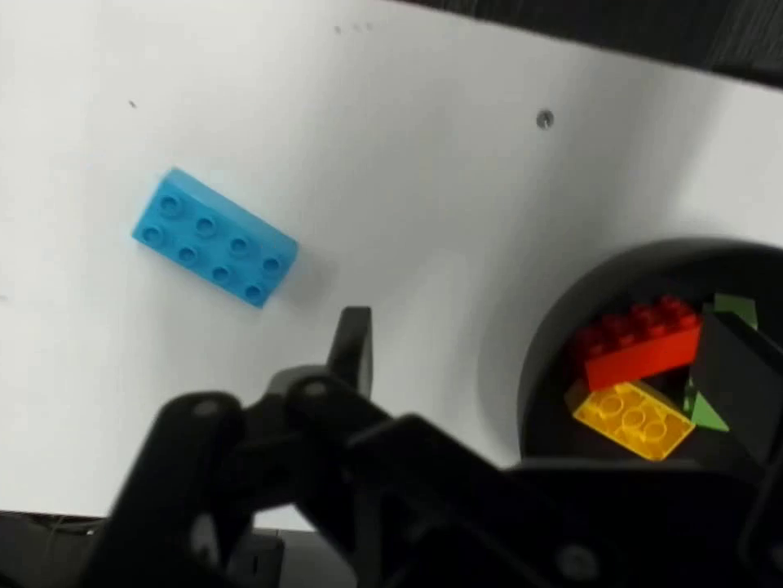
- What would you say the width of the yellow block at column 635, row 421 is?
- About 3.7 cm, judging by the image.
- The red block at column 640, row 356 to the black bowl at column 579, row 291, how far?
- About 4.3 cm, straight-line.
- What is the real-world size of the light blue block at column 216, row 240 at its longest?
- Roughly 6.7 cm.
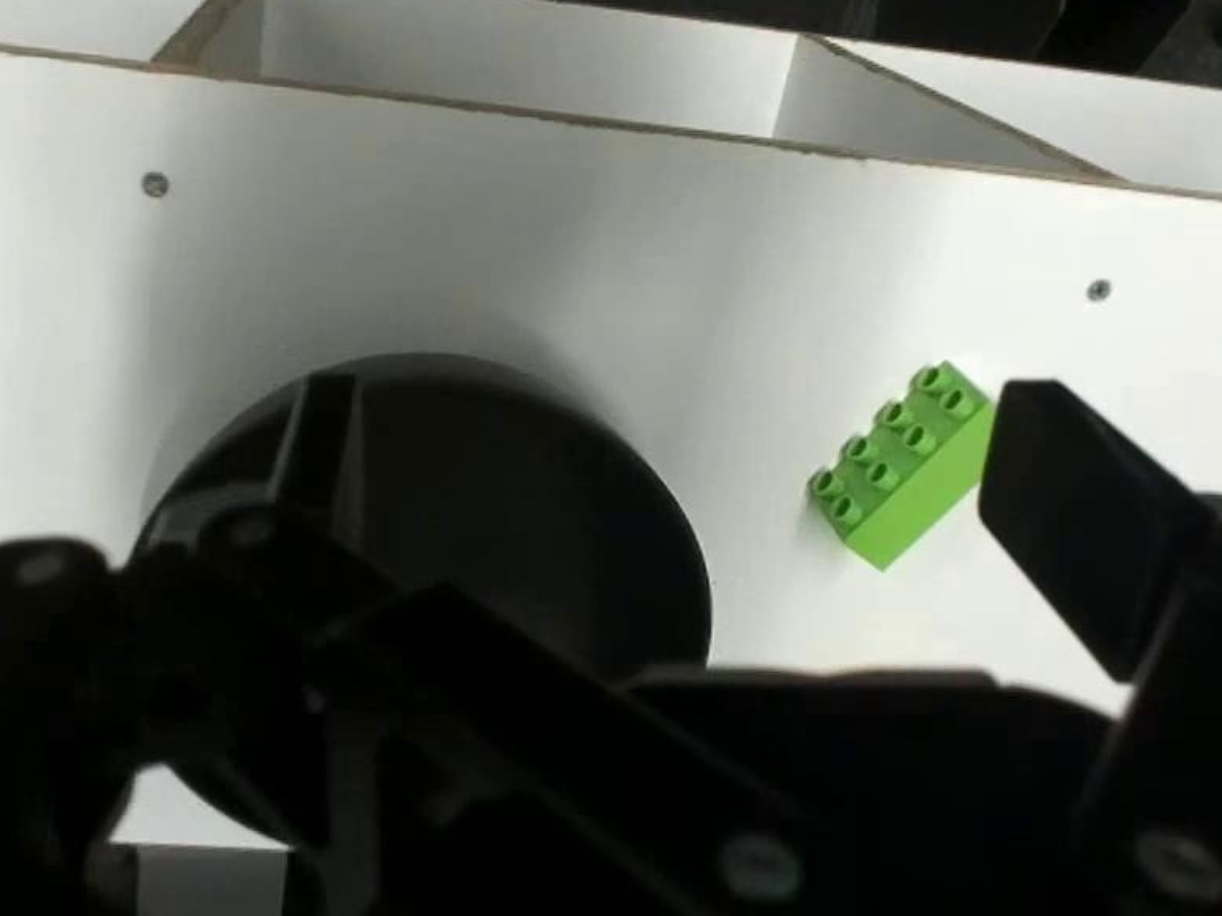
- What would you say the width of the green block at column 902, row 461 is?
- About 4.1 cm, judging by the image.
- The bowl at column 547, row 492 to the green block at column 902, row 461, how far?
- About 15.1 cm, straight-line.
- What is the real-world size of the green block at column 902, row 461 at its longest?
- Roughly 7.2 cm.
